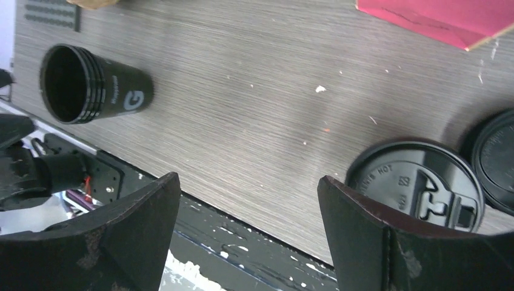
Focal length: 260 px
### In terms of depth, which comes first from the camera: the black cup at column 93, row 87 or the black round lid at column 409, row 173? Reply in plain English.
Looking at the black cup at column 93, row 87 and the black round lid at column 409, row 173, the camera sits closer to the black round lid.

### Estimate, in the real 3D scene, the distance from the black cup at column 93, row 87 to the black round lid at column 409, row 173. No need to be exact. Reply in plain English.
The direct distance between the black cup at column 93, row 87 and the black round lid at column 409, row 173 works out to 31 centimetres.

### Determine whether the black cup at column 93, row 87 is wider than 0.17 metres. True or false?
False

